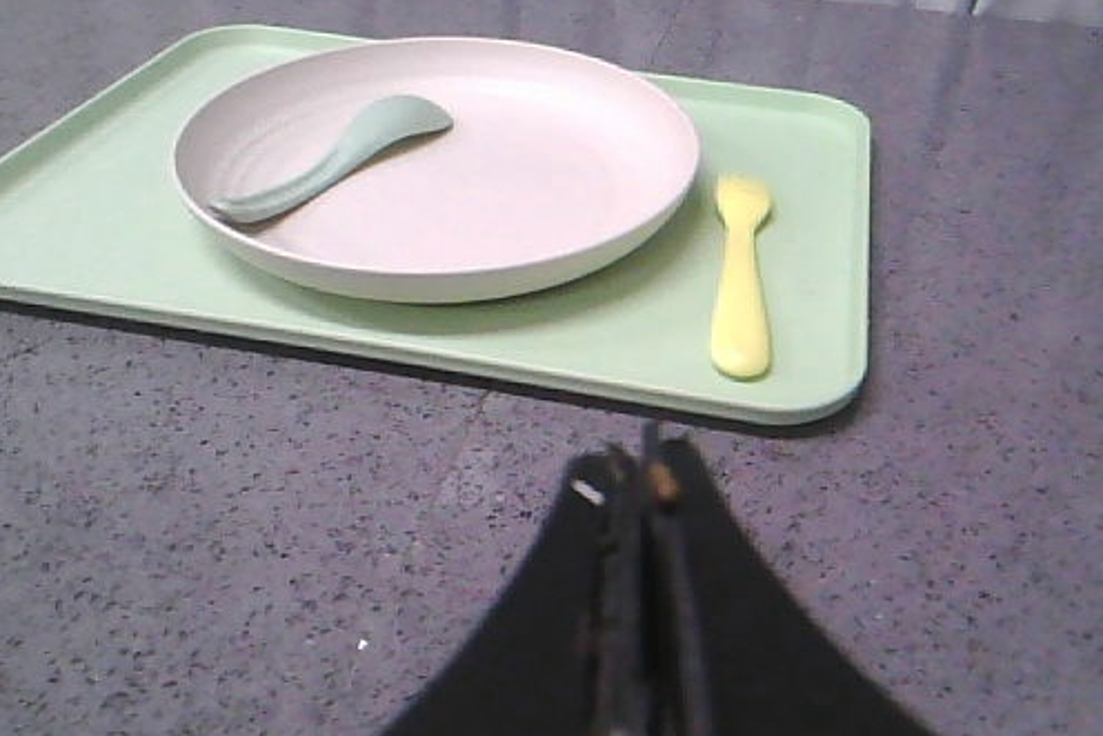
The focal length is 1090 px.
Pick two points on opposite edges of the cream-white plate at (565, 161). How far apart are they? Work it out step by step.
Physical span ~ 21.6 cm
Opposite edges: (174, 170), (694, 170)
Span in the image = 694 - 174 = 520 px
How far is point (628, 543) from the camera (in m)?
0.092
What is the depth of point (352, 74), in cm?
55.9
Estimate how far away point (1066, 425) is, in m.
0.382
